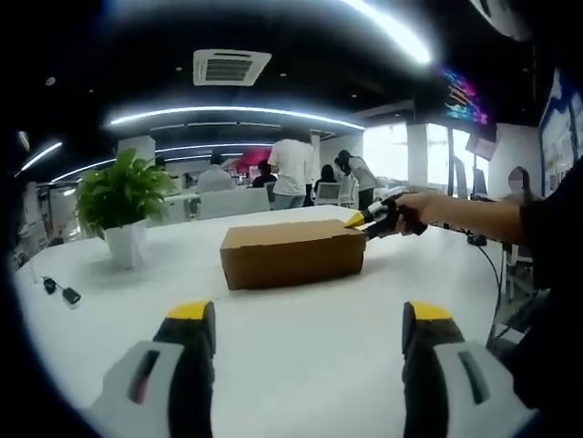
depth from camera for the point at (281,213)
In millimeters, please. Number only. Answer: 1146
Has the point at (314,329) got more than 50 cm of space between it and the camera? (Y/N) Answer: N
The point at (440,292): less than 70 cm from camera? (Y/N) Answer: Y
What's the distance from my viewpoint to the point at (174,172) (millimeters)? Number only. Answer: 4827
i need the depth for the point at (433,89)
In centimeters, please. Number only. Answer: 66.1
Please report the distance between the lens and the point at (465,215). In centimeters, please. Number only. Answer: 31.6
